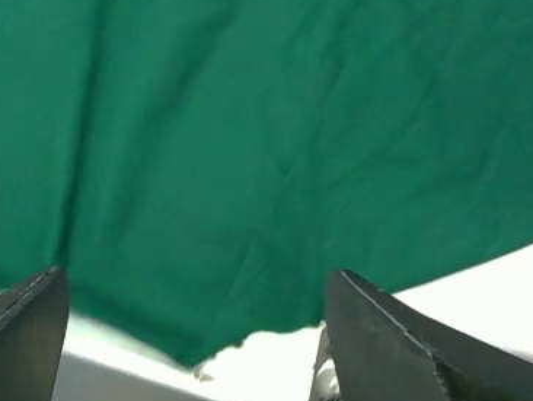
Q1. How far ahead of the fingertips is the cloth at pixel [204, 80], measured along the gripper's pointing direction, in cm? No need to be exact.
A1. 24 cm

